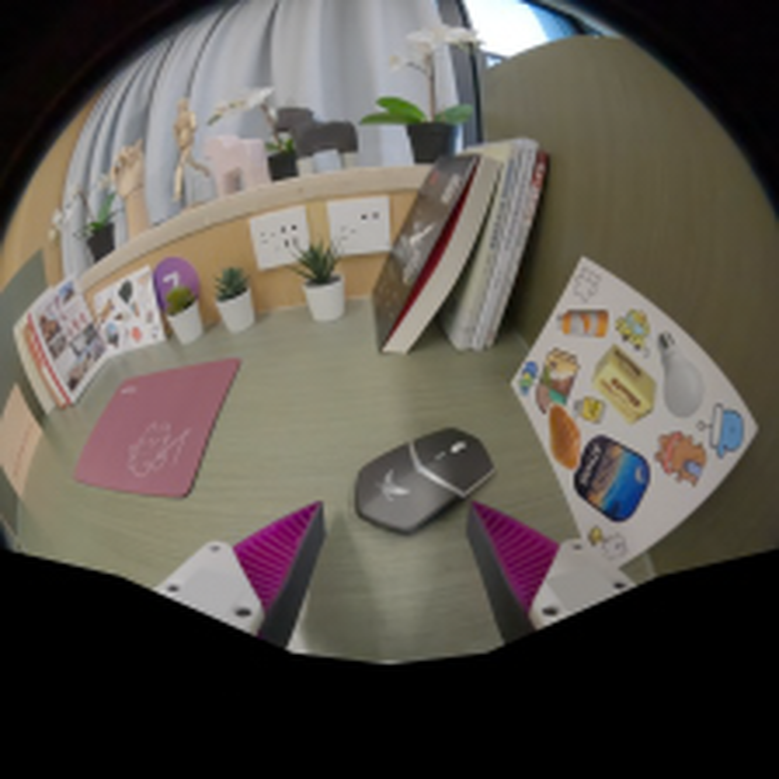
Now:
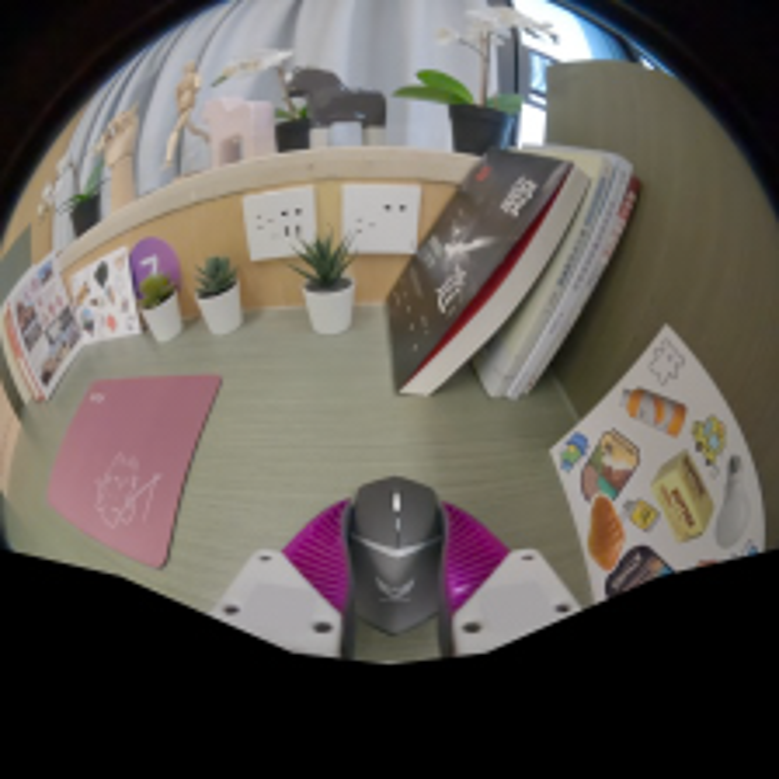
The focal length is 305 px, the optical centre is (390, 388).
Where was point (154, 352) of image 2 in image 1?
[179, 353]
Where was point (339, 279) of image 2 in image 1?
[330, 276]
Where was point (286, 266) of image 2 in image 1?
[288, 269]
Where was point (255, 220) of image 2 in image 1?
[260, 237]
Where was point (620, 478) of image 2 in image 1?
[566, 385]
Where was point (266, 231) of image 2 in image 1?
[269, 244]
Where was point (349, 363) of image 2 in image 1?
[343, 339]
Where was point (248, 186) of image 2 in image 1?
[252, 210]
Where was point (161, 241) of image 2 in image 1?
[181, 260]
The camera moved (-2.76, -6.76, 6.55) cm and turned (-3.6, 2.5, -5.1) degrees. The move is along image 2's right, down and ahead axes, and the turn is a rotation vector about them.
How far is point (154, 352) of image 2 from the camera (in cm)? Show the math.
Same point in image 1: (179, 353)
Lens distortion: too large to triangulate
Estimated depth ≈ 32.3 cm
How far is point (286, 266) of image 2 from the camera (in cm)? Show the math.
Same point in image 1: (288, 269)
Lens distortion: too large to triangulate
Estimated depth ≈ 35.2 cm
